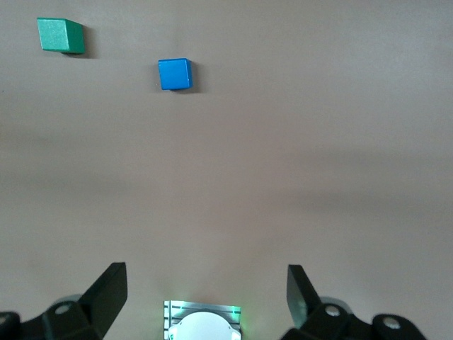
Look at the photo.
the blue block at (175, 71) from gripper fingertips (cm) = 39.3
